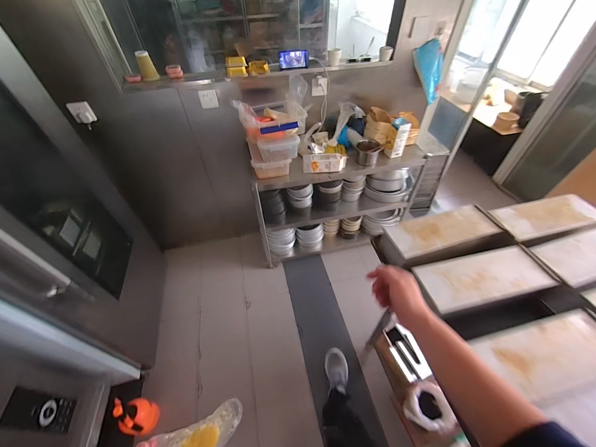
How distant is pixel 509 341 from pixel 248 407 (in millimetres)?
1256

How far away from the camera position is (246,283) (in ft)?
6.062

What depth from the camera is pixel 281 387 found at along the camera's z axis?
1.407 meters

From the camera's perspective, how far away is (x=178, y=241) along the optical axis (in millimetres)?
1991

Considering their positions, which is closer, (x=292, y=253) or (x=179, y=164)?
(x=179, y=164)

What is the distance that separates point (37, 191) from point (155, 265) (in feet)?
2.134

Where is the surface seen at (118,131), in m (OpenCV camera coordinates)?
(-0.980, -0.502, 1.376)

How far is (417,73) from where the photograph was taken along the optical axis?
4.832 ft

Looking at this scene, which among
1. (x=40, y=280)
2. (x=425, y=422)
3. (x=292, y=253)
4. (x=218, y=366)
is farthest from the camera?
(x=292, y=253)

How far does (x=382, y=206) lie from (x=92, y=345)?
1784mm

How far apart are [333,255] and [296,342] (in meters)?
0.729

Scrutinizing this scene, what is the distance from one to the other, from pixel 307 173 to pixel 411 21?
0.953m

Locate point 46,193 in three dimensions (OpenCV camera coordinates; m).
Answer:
(-1.084, -0.130, 1.084)

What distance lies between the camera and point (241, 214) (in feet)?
6.673

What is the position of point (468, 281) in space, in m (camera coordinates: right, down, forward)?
(0.499, 0.169, 0.735)

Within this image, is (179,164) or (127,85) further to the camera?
(179,164)

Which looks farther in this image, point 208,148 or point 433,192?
point 433,192

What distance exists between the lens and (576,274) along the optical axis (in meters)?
0.778

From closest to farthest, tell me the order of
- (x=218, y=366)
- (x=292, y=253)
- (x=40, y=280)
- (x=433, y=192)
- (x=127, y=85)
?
(x=40, y=280) → (x=127, y=85) → (x=218, y=366) → (x=292, y=253) → (x=433, y=192)

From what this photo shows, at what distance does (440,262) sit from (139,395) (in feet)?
5.373

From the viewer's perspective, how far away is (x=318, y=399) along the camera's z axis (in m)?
1.310

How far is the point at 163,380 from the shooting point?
142.8 cm

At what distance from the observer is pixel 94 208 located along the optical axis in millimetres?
1180
